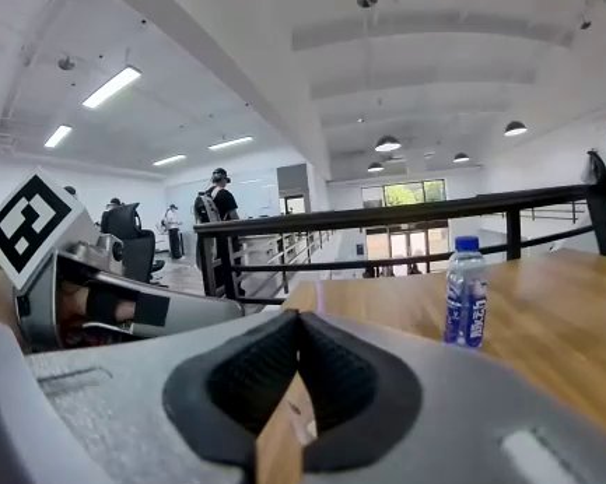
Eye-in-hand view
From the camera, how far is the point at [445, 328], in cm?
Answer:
34 centimetres.
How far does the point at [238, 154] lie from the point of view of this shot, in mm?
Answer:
5471 millimetres.
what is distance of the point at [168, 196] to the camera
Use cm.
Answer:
560 centimetres.
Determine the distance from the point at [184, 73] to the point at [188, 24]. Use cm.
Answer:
282 centimetres.
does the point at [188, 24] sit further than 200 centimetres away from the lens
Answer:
No.
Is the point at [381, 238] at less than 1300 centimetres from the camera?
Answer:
Yes.
